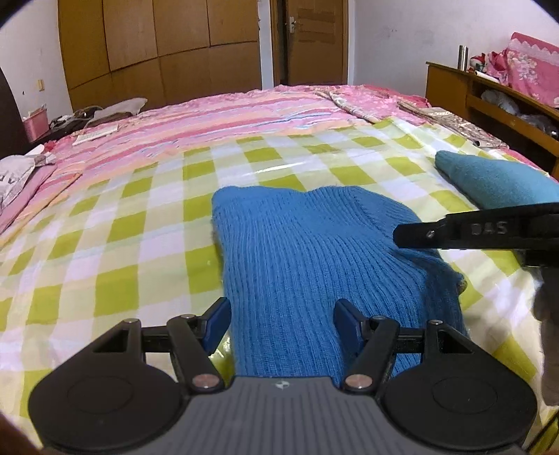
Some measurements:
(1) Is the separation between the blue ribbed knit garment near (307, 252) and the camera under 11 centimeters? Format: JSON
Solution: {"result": false}
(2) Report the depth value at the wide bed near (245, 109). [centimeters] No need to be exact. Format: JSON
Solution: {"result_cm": 75}
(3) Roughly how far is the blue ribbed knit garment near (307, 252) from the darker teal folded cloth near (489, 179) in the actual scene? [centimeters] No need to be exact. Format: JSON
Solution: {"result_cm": 32}
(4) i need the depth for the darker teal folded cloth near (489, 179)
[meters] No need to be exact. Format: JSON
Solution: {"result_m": 0.28}
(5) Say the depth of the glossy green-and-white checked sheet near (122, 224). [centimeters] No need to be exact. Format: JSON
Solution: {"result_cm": 31}
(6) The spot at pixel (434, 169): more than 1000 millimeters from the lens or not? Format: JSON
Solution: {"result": false}
